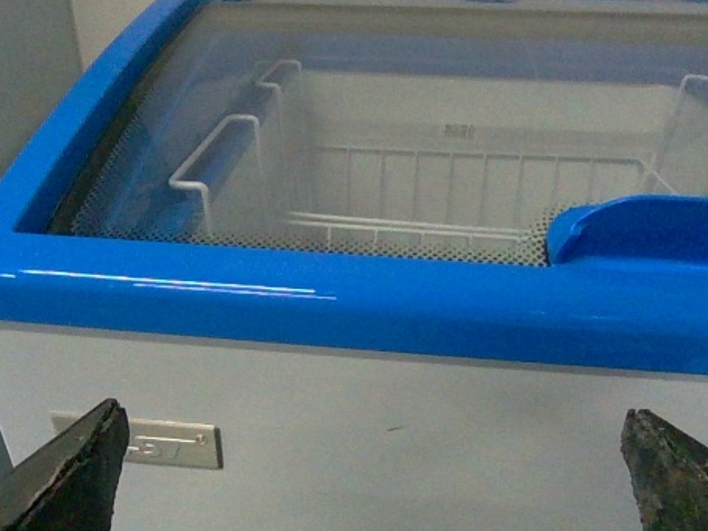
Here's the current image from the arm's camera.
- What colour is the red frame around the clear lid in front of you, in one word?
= Blue
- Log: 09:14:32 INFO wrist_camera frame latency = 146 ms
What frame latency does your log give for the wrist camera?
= The log gives a wrist camera frame latency of 146 ms.
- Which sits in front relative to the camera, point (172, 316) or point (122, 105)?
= point (172, 316)
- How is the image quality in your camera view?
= Grainy and slightly soft
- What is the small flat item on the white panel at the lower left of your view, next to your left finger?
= A metal plate
